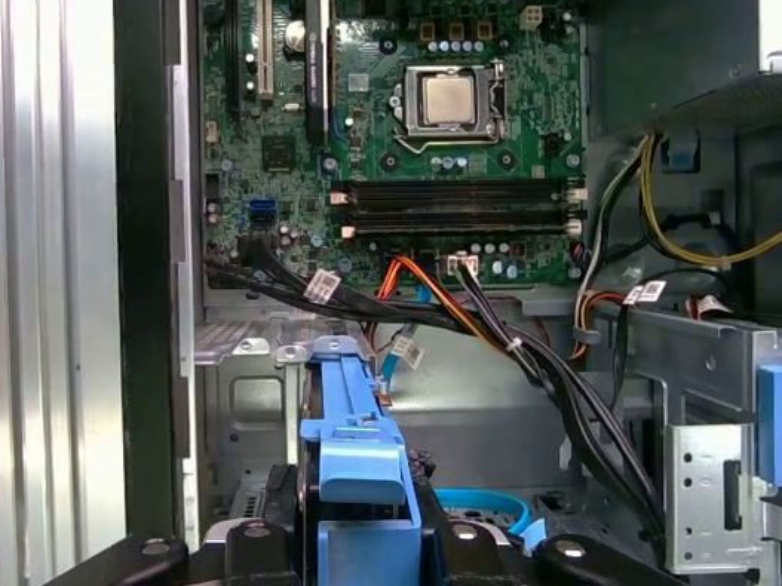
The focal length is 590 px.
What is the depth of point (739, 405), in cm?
24.3
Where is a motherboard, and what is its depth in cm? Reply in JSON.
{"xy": [391, 61], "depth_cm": 37.8}
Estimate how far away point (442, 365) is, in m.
0.399
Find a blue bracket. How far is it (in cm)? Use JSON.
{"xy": [364, 460], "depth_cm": 12.3}
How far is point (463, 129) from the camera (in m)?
0.374
